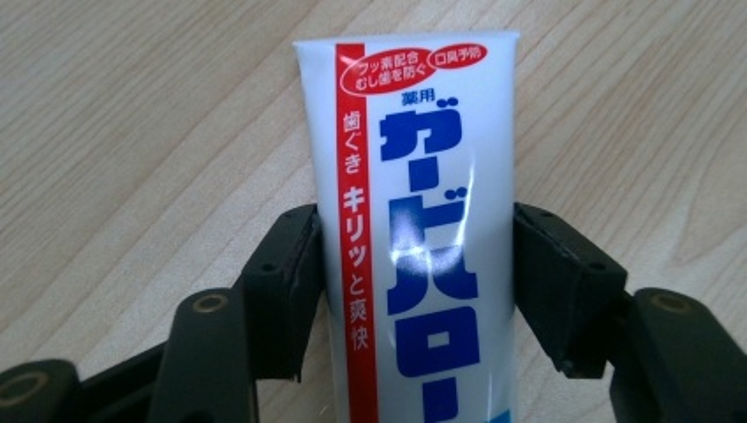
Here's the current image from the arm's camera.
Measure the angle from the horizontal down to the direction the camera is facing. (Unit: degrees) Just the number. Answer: 88
